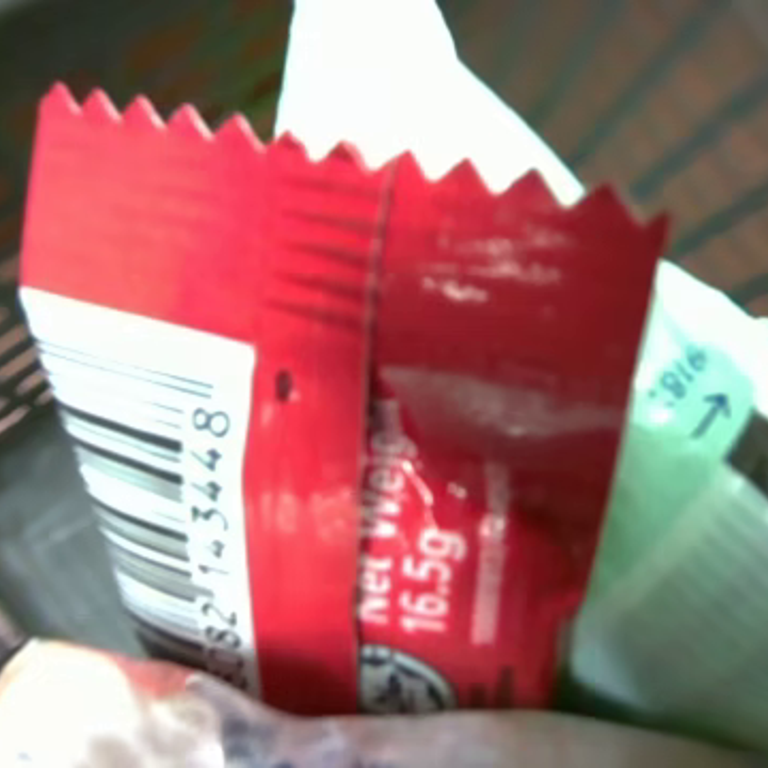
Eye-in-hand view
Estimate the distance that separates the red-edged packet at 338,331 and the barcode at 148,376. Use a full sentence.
As the crow flies, the red-edged packet at 338,331 to the barcode at 148,376 is 2.0cm.
